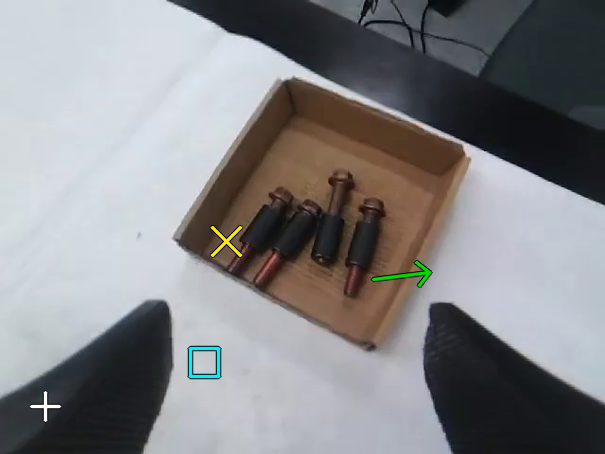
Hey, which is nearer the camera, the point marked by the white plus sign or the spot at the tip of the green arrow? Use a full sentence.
Measured from the camera, the closer of the point marked by the white plus sign and the spot at the tip of the green arrow is the point marked by the white plus sign.

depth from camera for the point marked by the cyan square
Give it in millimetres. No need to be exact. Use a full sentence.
The scene depth at the point marked by the cyan square is 325 mm.

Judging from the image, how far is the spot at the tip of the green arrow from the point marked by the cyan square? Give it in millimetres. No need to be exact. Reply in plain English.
Straight-line distance, the spot at the tip of the green arrow to the point marked by the cyan square: 173 mm.

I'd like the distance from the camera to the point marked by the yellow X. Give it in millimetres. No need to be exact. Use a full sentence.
In this image, the depth of the point marked by the yellow X is roughly 356 mm.

